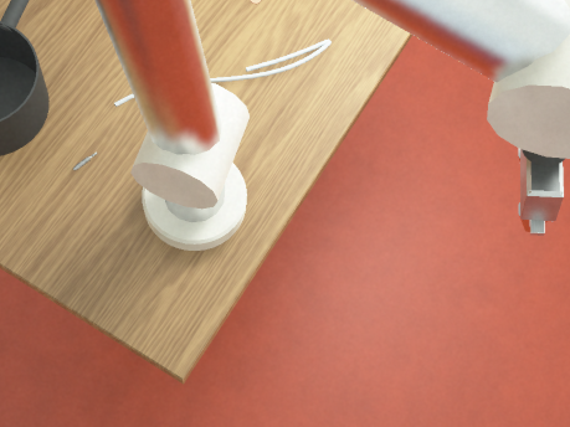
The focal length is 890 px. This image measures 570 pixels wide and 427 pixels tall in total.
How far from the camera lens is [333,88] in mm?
1331

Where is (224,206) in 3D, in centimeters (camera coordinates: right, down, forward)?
(-8.3, -0.9, 121.2)

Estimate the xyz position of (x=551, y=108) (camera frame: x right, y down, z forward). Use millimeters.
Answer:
(211, -83, 706)

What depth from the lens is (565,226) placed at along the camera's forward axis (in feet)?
6.551

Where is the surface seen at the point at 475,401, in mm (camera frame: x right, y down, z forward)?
(391, 387, 1837)

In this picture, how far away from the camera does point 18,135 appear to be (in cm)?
122.8

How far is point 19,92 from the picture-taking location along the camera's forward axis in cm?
128.9

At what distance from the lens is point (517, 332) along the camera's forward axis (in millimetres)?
1898

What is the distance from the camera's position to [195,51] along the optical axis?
2.848 feet

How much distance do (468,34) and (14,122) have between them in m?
0.718

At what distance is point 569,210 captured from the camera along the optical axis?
2.012m

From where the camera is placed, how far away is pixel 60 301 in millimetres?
1184

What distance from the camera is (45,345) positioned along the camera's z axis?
181.8 cm
